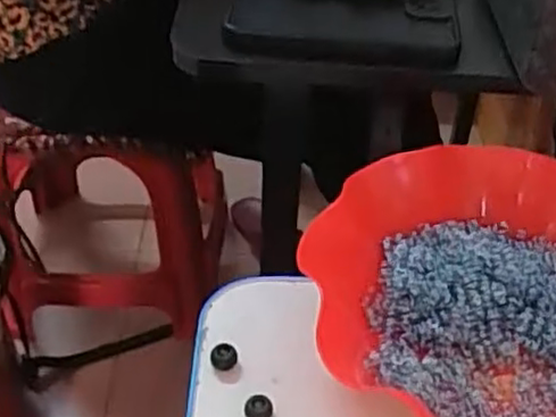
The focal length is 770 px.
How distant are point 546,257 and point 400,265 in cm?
9.6

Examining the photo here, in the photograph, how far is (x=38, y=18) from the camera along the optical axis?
860mm

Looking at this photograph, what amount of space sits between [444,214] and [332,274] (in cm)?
12.5

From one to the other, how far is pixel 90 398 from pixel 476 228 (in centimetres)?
88.2

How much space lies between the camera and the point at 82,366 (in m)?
1.241

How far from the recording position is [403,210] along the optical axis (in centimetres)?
52.1

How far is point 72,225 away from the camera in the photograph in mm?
1517

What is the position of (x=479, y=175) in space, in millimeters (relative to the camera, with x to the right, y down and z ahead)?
(137, -22, 517)

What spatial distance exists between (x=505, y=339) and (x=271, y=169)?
2.139ft

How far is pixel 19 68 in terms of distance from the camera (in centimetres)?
92.9

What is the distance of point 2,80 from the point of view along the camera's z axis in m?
0.954

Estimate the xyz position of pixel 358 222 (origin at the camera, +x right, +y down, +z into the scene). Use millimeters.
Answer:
(51, 8, 477)

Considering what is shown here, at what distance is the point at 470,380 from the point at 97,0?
2.061 ft

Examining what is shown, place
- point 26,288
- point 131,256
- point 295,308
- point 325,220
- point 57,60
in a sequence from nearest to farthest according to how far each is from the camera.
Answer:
point 325,220
point 295,308
point 57,60
point 26,288
point 131,256

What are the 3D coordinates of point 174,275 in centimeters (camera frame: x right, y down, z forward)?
(-15.7, 10.3, 119.9)

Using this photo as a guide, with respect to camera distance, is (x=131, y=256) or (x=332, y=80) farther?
(x=131, y=256)

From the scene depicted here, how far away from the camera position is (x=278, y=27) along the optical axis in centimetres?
53.3

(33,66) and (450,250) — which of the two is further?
(33,66)

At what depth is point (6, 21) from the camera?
2.824 ft

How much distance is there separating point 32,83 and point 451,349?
670mm

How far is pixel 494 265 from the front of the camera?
0.480m

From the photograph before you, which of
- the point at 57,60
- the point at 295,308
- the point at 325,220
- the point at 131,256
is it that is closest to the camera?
the point at 325,220

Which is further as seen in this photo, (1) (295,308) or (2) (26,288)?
(2) (26,288)
